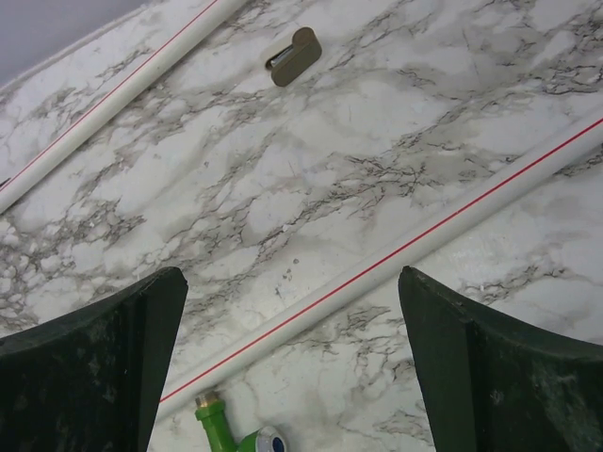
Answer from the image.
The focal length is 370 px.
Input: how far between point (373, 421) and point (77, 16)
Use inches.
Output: about 26.5 inches
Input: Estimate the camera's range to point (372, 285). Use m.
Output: about 0.325 metres
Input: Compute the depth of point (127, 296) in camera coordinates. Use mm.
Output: about 110 millimetres
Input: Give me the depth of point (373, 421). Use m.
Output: about 0.312 metres
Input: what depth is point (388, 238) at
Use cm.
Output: about 34.0 centimetres
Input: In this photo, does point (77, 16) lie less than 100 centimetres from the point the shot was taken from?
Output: yep
